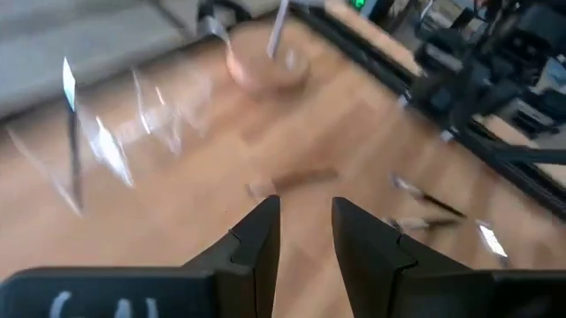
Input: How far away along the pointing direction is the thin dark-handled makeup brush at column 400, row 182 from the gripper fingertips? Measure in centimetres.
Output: 31.6 centimetres along the approach axis.
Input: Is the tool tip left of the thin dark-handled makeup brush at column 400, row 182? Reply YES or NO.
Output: YES
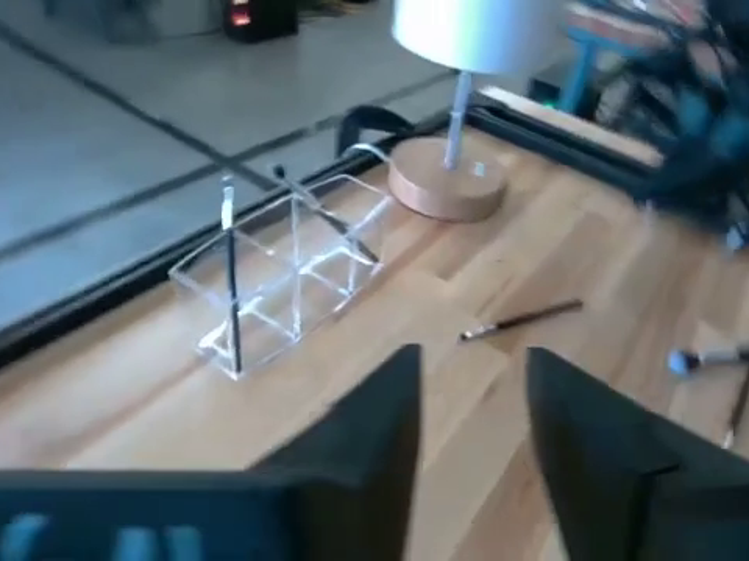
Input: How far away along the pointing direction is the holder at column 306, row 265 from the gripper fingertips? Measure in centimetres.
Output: 35.6 centimetres along the approach axis.
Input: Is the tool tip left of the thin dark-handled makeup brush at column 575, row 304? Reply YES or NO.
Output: YES
